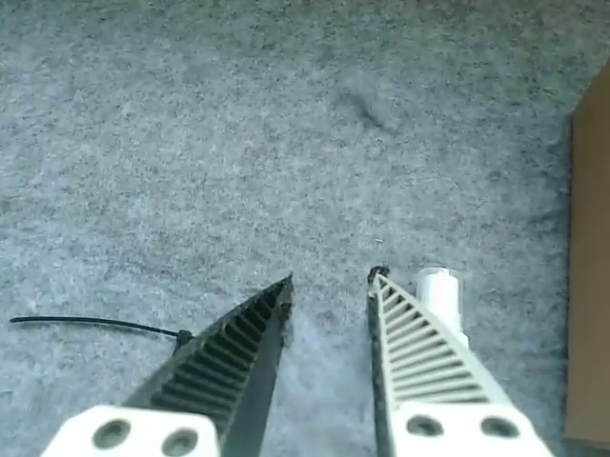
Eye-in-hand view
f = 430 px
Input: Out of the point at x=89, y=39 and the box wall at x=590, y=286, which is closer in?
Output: the box wall at x=590, y=286
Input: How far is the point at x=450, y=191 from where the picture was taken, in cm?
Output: 19.8 cm
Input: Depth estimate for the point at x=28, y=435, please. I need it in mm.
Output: 167 mm
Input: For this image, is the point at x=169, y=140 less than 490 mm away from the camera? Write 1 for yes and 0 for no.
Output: 1
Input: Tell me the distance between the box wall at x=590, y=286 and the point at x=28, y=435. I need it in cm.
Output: 22.1 cm
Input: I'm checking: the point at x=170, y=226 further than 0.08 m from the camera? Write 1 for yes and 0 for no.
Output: 1
